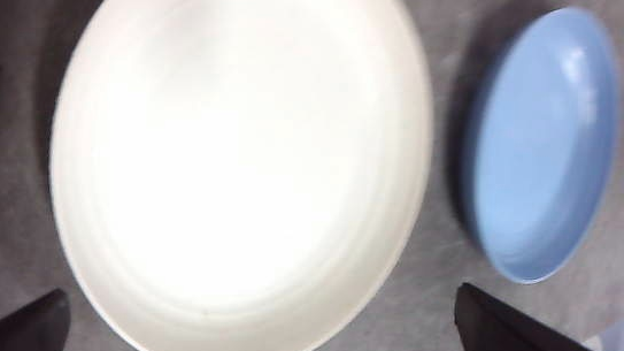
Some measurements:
Q1. Which way should the blue plate located at (549, 145) slide to reach the nearer side edge of the photo, right or left?
A1. Right

Q2. Suppose a fan blew on the blue plate located at (549, 145) from the side that faces the centre of the picture. Which way would it get pushed, right or left?
A2. Right

